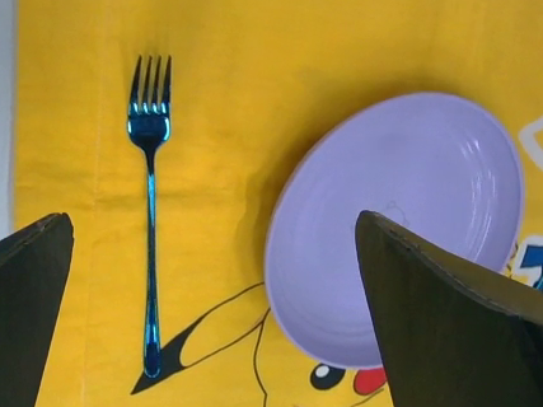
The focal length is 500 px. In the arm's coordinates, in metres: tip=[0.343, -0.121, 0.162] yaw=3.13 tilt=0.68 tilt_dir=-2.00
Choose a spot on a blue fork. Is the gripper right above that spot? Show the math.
Blue fork: pixel (149, 111)
Going straight down, the gripper lands at: (137, 135)
Gap right in the image ≈ 0.007 m
Gap up in the image ≈ 0.013 m
Image right, in the arm's axes = (cos(yaw), sin(yaw)) = (cos(3.13), sin(3.13)) = (-1.000, 0.012)
Image up, in the arm's axes = (-sin(yaw), cos(yaw)) = (-0.012, -1.000)
Move = gap right × image right + gap up × image up = 0.007 × (-1.000, 0.012) + 0.013 × (-0.012, -1.000) = (-0.007, -0.013) m
New position = tip + move = (0.343, -0.121) + (-0.007, -0.013) = (0.336, -0.134) m
Distance to move = √((-0.007)² + (-0.013)²) = 0.015 m
Lined up (within 0.02 m)? 0.015 < 0.02, so yes
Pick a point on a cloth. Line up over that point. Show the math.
Cloth: pixel (305, 1)
Going straight down, the gripper lands at: (137, 135)
Gap right in the image ≈ 0.099 m
Gap up in the image ≈ 0.072 m
Image right, in the arm's axes = (cos(yaw), sin(yaw)) = (cos(3.13), sin(3.13)) = (-1.000, 0.012)
Image up, in the arm's axes = (-sin(yaw), cos(yaw)) = (-0.012, -1.000)
Move = gap right × image right + gap up × image up = 0.099 × (-1.000, 0.012) + 0.072 × (-0.012, -1.000) = (-0.100, -0.071) m
New position = tip + move = (0.343, -0.121) + (-0.100, -0.071) = (0.243, -0.192) m
Distance to move = √((-0.100)² + (-0.071)²) = 0.123 m
Lined up already (within 0.02 m)? 0.123 ≥ 0.02, so no
